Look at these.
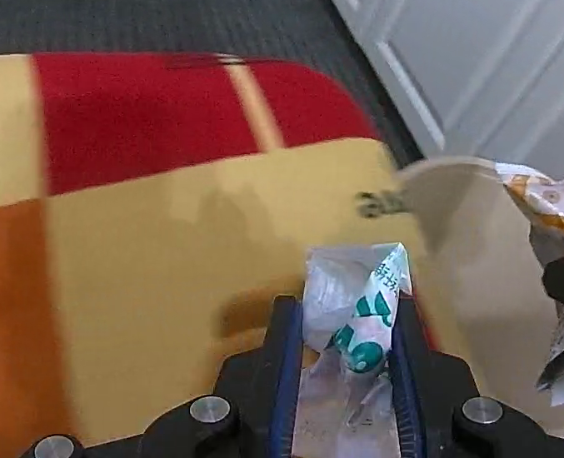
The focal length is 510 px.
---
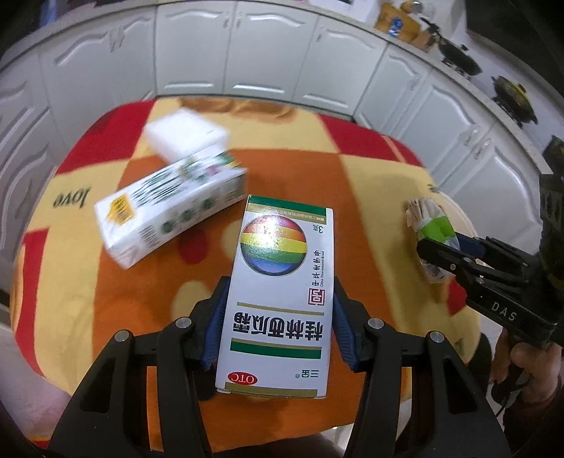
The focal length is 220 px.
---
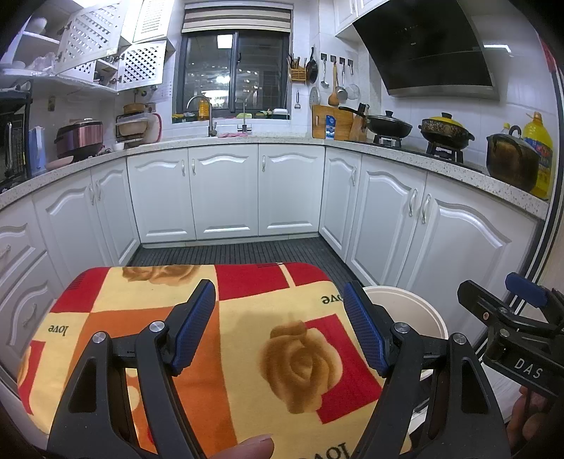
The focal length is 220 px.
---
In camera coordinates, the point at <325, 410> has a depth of 6.9 inches.
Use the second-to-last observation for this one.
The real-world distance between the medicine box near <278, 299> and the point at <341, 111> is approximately 62.4 inches.
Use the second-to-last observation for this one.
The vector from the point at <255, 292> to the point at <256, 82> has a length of 55.7 inches.
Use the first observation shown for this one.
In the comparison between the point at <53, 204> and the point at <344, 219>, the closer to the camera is the point at <53, 204>.
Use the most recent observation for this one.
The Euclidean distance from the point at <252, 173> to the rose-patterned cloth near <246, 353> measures 49.9 inches.
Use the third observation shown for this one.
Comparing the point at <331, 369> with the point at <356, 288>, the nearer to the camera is the point at <356, 288>.
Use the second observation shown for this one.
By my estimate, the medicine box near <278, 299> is 3.8 inches from the camera.
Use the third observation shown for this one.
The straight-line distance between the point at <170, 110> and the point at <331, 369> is 80.9 inches.
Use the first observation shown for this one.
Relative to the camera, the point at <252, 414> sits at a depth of 3.2 inches.
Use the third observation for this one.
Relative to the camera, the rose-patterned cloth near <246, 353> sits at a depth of 9.9 inches.
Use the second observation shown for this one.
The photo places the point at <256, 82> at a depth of 44.6 inches.
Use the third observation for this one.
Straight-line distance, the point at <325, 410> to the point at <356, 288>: 7.2 inches.
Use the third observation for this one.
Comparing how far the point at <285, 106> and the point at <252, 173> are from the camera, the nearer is the point at <252, 173>.
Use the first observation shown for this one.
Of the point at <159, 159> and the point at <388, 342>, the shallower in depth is the point at <388, 342>.
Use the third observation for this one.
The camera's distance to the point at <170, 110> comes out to 59.9 inches.
